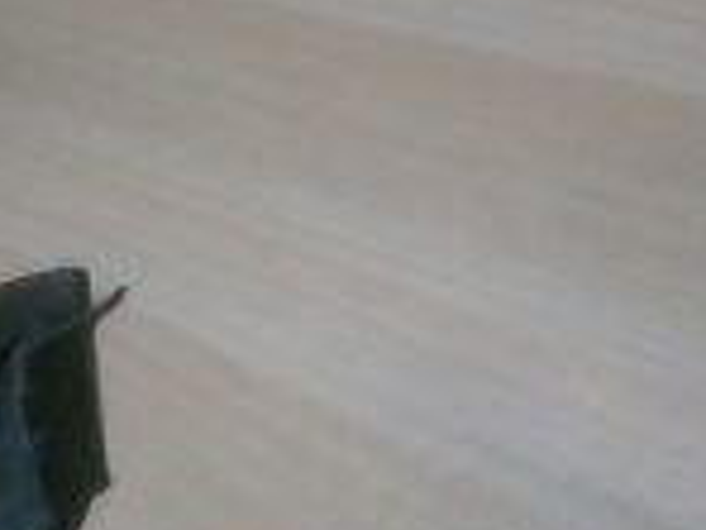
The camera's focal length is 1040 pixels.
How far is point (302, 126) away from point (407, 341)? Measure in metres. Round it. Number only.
0.06
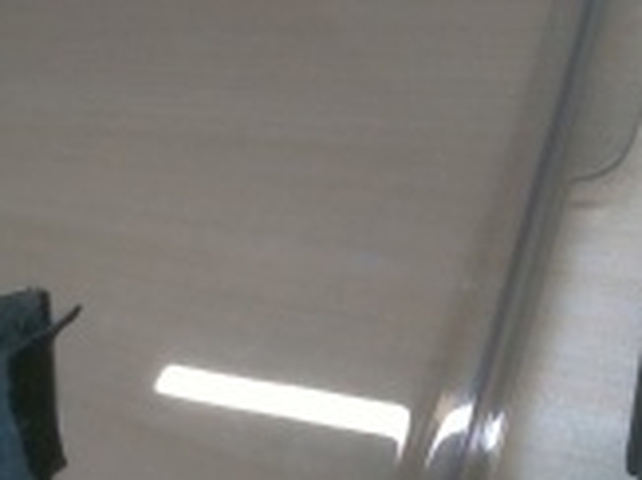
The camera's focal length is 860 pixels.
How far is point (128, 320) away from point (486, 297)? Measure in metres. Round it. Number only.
0.07
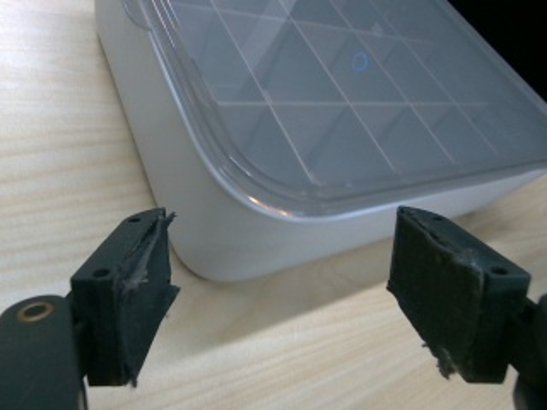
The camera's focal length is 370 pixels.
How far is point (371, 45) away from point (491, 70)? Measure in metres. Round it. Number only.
0.12
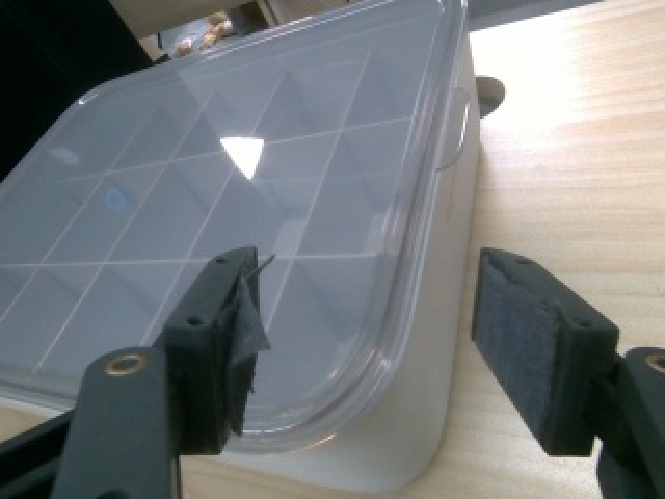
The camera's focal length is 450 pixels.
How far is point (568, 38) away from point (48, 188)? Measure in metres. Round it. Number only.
0.36
